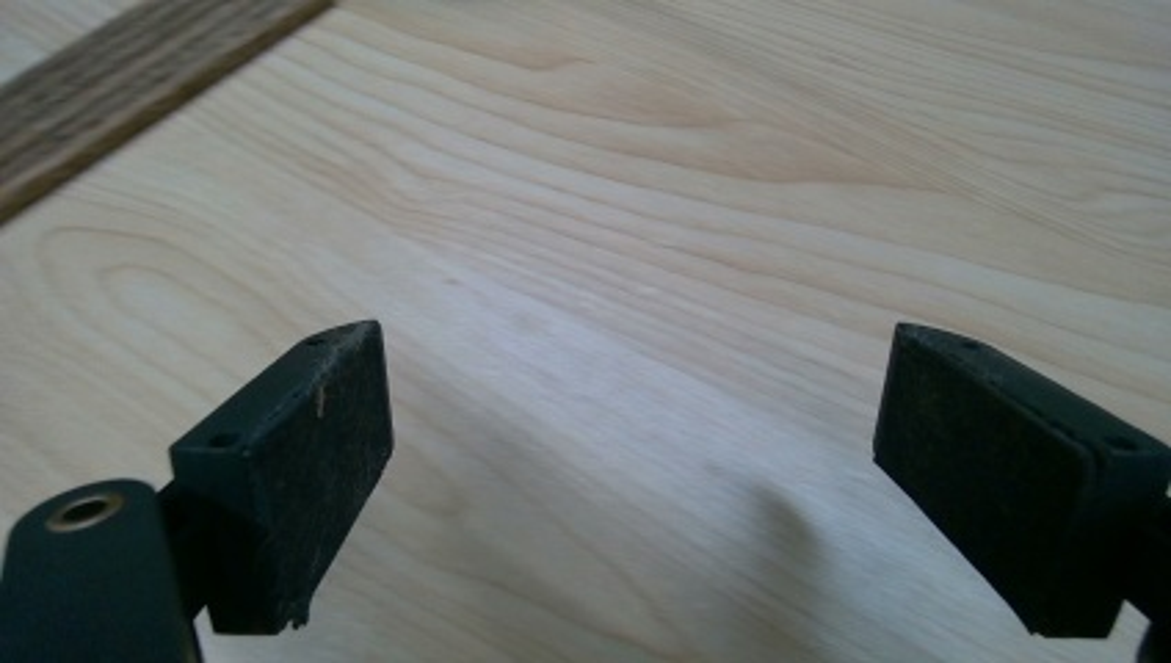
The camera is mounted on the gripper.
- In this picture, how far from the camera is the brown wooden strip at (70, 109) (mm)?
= 163
